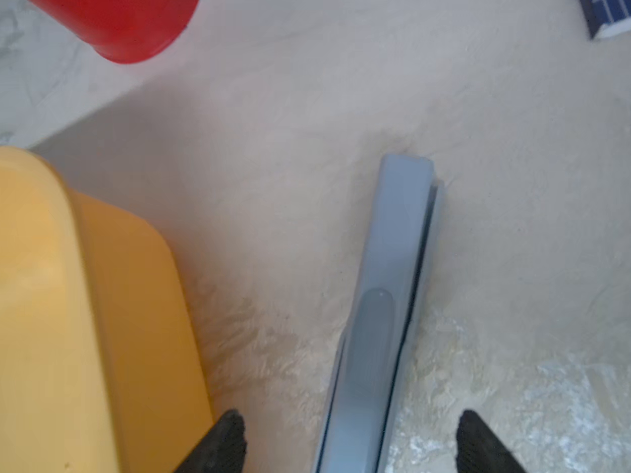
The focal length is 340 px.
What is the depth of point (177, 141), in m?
0.201
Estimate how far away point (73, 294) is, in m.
0.113
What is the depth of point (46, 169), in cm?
12.2
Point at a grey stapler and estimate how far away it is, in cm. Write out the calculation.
Pixel: (387, 260)
Opposite edges: (339, 345), (402, 358)
Apparent size = √((402 - 339)² + (358 - 345)²) = 64 px
True size ≈ 2.4 cm
Distance = focal length × true size / apparent size = 340 × 2.4 / 64 = 12.8 cm
